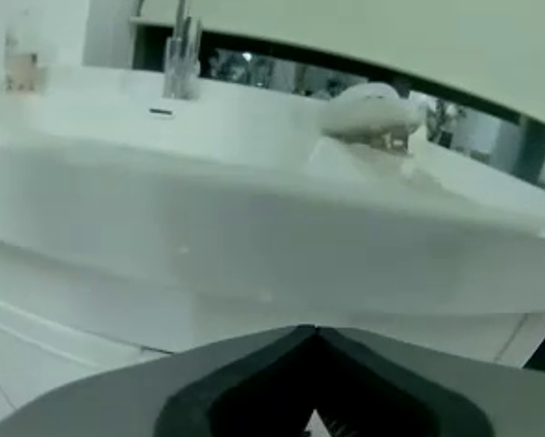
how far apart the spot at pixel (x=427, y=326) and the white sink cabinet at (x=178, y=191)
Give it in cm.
16.7

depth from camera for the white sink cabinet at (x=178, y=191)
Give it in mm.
94

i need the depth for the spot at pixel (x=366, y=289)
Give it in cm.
10.5

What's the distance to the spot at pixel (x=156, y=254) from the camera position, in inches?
4.1

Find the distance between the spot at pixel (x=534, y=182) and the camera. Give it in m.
1.008

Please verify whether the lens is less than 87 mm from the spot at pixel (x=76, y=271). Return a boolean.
False

